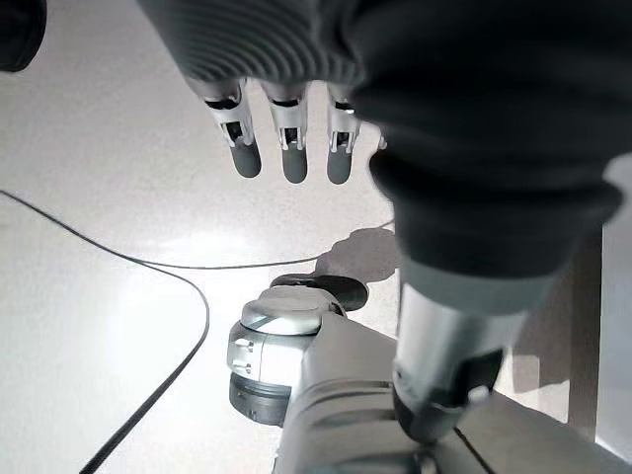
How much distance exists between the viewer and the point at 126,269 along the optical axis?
612 mm

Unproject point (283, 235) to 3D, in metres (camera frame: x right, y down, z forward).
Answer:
(-0.056, -0.049, 0.602)

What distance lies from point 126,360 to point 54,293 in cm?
20.2

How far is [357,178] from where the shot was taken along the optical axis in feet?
1.963

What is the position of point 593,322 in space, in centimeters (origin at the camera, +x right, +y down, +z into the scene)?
(53.5, 12.0, 57.7)

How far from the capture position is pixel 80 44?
1.977 feet

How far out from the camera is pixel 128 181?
61.0 centimetres

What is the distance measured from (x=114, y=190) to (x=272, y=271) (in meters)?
0.356

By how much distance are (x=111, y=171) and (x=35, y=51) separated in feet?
0.939

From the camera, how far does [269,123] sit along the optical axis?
59.9 cm

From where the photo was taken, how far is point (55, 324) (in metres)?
0.624

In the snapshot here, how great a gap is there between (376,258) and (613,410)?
46.6 centimetres

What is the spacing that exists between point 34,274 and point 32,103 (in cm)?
34.6

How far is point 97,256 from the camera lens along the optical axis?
61.5cm

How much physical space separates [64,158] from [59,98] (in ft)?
0.390

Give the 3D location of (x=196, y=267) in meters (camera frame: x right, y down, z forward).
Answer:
(-0.233, 0.015, 0.608)

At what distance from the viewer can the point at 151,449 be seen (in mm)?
623

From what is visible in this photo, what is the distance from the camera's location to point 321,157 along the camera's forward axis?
598 mm
